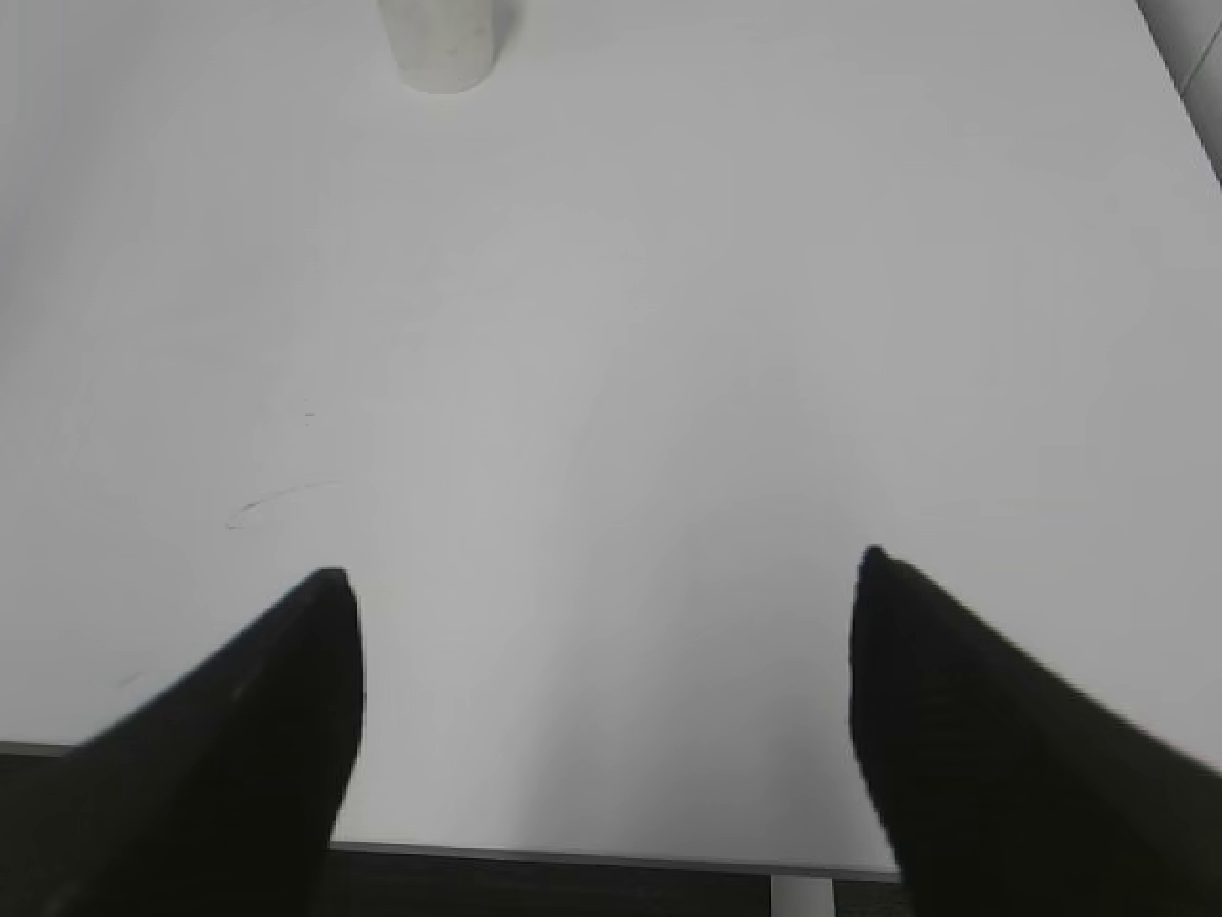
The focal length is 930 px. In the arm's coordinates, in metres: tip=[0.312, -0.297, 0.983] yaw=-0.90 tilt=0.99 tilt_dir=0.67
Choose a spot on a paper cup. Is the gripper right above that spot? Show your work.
Paper cup: at (442, 42)
Where the gripper would land: (595, 863)
Offset right in the picture ≈ -0.075 m
Offset up in the picture ≈ 0.389 m
Picture right, in the arm's axes = (cos(yaw), sin(yaw)) = (cos(-0.90), sin(-0.90)) = (0.622, -0.783)
Picture up, in the arm's axes = (-sin(yaw), cos(yaw)) = (0.783, 0.622)
Move = offset right × picture right + offset up × picture up = -0.075 × (0.622, -0.783) + 0.389 × (0.783, 0.622) = (0.258, 0.301) m
Target = tip + move = (0.312, -0.297) + (0.258, 0.301) = (0.570, 0.004) m
Distance to move = √(0.258² + 0.301²) = 0.396 m
Lined up (within 0.02 m)? 0.396 ≥ 0.02, so no
